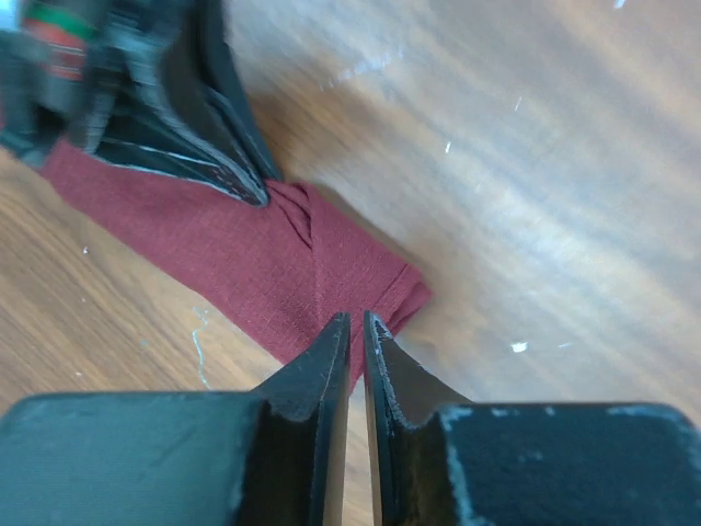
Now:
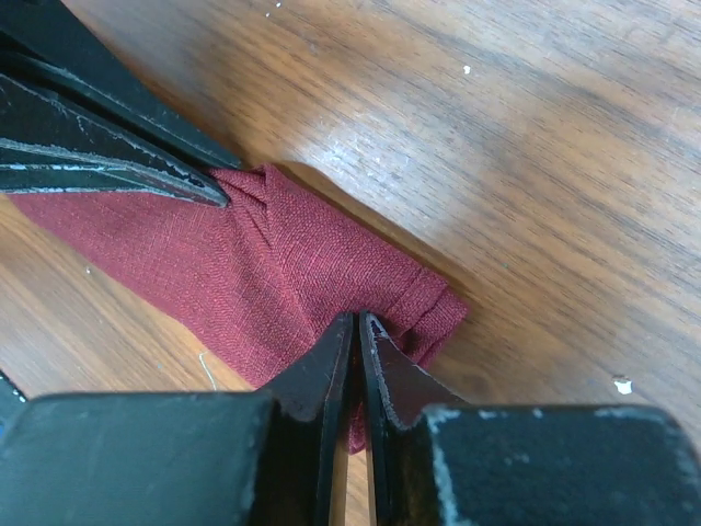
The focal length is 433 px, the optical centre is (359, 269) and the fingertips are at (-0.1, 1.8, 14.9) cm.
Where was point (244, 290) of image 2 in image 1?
[273, 270]
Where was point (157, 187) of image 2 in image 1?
[219, 183]
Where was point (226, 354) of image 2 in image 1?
[247, 316]
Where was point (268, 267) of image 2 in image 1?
[293, 255]
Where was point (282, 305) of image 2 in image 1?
[299, 284]
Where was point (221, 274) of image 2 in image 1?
[253, 256]
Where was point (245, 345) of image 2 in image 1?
[269, 310]
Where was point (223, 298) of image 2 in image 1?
[254, 274]
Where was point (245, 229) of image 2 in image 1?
[279, 225]
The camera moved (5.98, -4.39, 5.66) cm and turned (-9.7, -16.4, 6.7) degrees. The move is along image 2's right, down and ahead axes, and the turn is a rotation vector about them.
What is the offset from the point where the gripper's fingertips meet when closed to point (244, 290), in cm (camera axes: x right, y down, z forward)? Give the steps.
Match in image 1: (273, 270)
Lens distortion: small
Corrected for the turn = (273, 270) rotated by (9.7, 16.4, -6.7) degrees = (394, 199)
Shift in x = 394 - 244 = 150 px
Pixels from centre = 394 - 359 = 35 px
Depth = (focal length * move right - pixels from centre * move ahead) / shift = (433 * 5.98 - 35 * 5.66) / 150 = (2589.34 - 198.1) / 150 = 2391.24 / 150 = 15.9 cm
Right of the camera = (x - centre x) * depth / focal length = (244 - 359) * 15.9 / 433 = -4.2 cm
Down from the camera = (y - centre y) * depth / focal length = (290 - 269) * 15.9 / 433 = 0.8 cm
Offset = (right, down, depth) - fingertips = (-4.2, 0.8, 15.9) - (-0.1, 1.8, 14.9) = (-4.1, -1.0, 1.0) cm
Would the fingertips close on that exact spot? maybe
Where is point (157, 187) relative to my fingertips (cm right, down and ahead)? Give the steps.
Match in image 1: (219, 183)
Lens distortion: small
Corrected for the turn = (219, 183) rotated by (9.7, 16.4, -6.7) degrees = (331, 120)
Shift in x = 331 - 157 = 174 px
Pixels from centre = 331 - 359 = -28 px
Depth = (focal length * move right - pixels from centre * move ahead) / shift = (433 * 5.98 - (-28) * 5.66) / 174 = (2589.34 - (-158.48)) / 174 = 2747.82 / 174 = 15.8 cm
Right of the camera = (x - centre x) * depth / focal length = (157 - 359) * 15.8 / 433 = -7.4 cm
Down from the camera = (y - centre y) * depth / focal length = (187 - 269) * 15.8 / 433 = -3.0 cm
Offset = (right, down, depth) - fingertips = (-7.4, -3.0, 15.8) - (-0.1, 1.8, 14.9) = (-7.3, -4.8, 0.9) cm
Would the fingertips close on that exact spot? no
